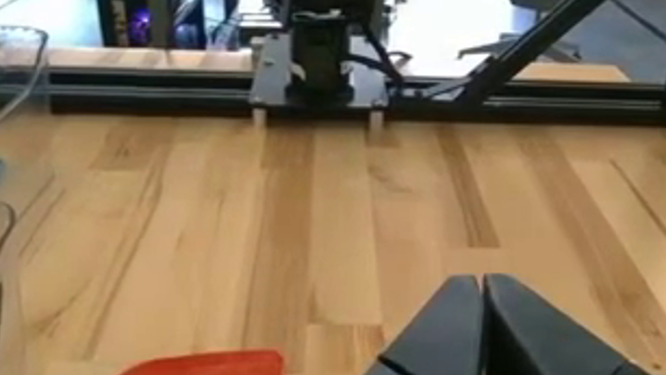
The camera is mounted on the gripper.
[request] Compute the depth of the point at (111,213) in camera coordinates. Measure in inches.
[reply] 20.3 in
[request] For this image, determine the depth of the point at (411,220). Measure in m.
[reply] 0.513 m
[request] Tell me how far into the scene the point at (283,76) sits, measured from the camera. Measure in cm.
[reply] 68.5 cm
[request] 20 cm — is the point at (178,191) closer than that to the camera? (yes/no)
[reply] no
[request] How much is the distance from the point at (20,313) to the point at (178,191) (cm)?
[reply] 15.6 cm
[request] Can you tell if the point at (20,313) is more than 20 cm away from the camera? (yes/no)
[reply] yes
